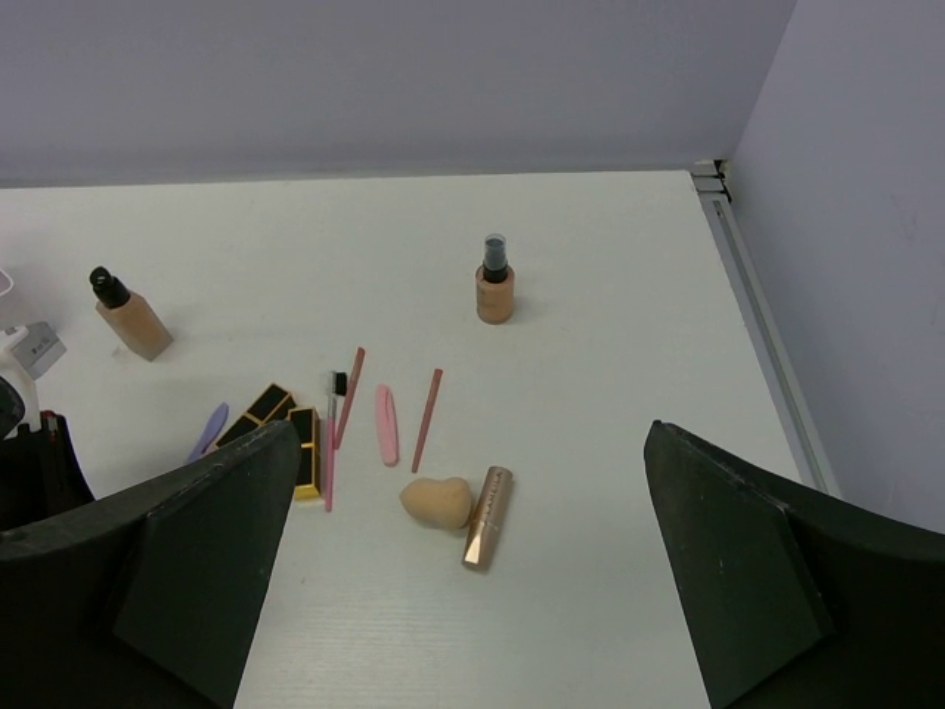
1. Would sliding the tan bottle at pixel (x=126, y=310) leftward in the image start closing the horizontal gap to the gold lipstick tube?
no
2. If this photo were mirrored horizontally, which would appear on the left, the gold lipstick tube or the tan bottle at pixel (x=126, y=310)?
the gold lipstick tube
